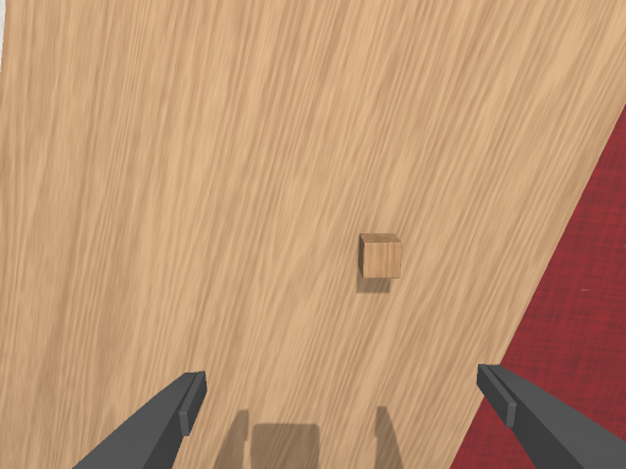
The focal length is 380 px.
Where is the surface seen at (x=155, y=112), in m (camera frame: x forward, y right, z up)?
(0.231, -0.094, 0.073)

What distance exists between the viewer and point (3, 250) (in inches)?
9.89

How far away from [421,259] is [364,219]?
0.048m

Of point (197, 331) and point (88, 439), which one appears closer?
point (197, 331)

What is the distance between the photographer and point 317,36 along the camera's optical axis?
22.2cm

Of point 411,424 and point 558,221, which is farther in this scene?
point 411,424

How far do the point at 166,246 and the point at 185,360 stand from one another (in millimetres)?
86

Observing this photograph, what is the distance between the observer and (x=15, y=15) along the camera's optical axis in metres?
0.215

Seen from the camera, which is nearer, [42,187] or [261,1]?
[261,1]

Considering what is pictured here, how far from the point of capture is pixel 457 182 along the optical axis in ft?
0.807

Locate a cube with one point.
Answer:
(379,255)

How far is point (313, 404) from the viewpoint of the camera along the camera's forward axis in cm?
28.8

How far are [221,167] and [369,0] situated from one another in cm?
12.9

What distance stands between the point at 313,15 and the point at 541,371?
29.2 centimetres

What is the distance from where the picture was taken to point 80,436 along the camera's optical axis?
291mm

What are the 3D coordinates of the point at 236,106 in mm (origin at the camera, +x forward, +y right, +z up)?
(231, -46, 77)

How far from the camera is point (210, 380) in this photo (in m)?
0.280

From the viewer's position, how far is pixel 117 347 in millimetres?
272
